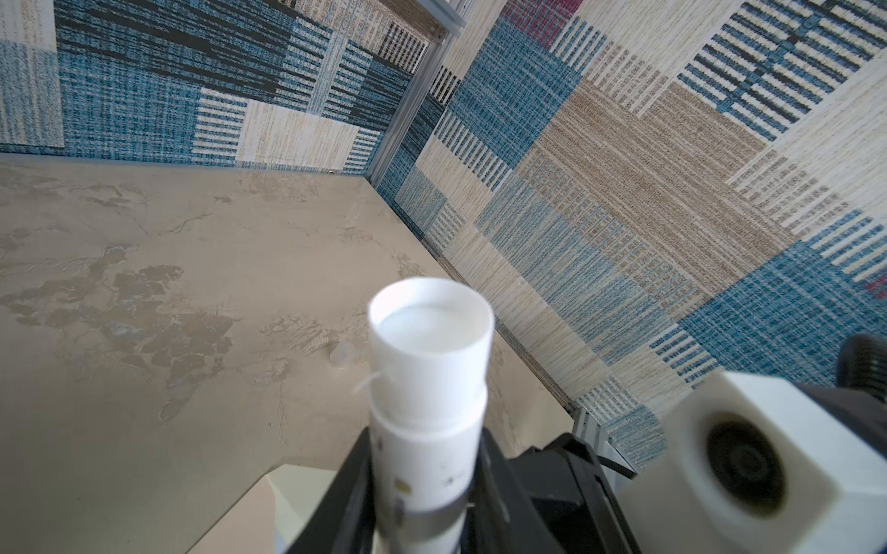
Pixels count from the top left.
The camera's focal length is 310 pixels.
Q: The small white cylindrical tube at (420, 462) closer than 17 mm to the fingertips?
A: No
